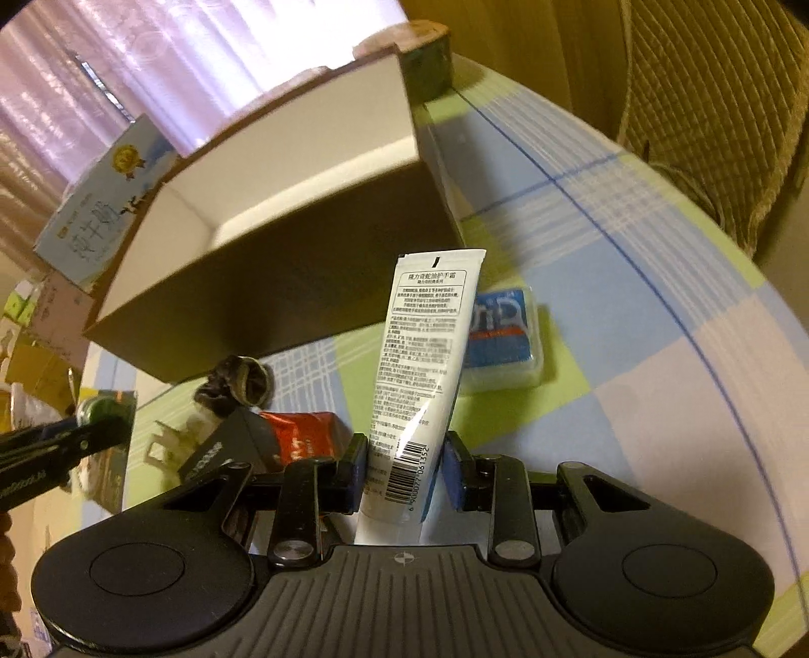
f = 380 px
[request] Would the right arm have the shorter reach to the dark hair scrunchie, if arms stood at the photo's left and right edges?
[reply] No
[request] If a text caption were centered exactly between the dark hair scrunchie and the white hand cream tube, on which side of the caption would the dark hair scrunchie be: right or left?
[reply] Left
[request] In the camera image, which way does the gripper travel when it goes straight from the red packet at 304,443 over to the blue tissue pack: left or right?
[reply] Right
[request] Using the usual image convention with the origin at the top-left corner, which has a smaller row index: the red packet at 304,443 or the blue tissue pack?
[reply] The blue tissue pack
